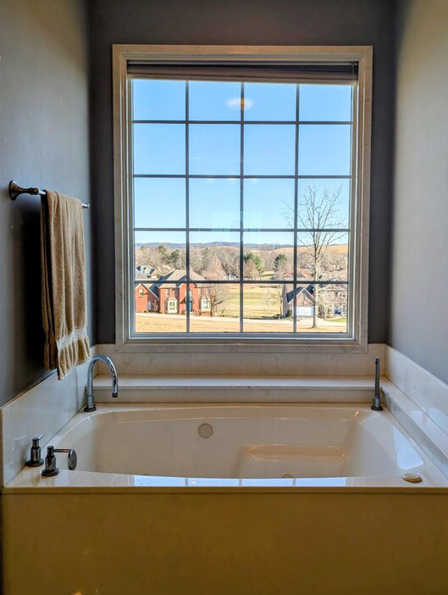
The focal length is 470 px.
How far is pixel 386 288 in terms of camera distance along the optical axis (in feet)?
8.03

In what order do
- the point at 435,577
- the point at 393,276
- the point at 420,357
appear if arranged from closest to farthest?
the point at 435,577
the point at 420,357
the point at 393,276

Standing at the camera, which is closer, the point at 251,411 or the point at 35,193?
the point at 35,193

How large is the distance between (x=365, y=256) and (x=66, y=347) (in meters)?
1.54

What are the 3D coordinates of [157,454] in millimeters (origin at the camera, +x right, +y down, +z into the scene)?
(-312, 735, 2225)

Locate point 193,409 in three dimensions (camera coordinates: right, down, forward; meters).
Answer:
(-0.14, 0.54, 2.26)

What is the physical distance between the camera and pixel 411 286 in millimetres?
2097

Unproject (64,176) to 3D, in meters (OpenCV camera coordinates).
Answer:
(-0.70, -0.53, 2.05)

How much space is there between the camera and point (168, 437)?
2.23m

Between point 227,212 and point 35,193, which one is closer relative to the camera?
point 35,193

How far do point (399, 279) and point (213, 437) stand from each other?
1183mm

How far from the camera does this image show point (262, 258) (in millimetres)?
2562

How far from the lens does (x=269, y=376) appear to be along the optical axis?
2468 mm

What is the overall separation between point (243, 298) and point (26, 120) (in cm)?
138

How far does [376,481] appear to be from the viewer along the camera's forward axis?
1.61 metres

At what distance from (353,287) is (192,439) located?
3.75 ft

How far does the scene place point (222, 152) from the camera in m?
2.51

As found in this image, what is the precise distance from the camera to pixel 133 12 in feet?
7.66

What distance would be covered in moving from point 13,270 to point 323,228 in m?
1.58

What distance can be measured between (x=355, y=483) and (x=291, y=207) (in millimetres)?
1458

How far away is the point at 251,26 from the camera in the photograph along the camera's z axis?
2.32m

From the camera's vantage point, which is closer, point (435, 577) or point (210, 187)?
point (435, 577)

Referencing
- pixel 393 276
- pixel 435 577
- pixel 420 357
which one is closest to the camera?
pixel 435 577
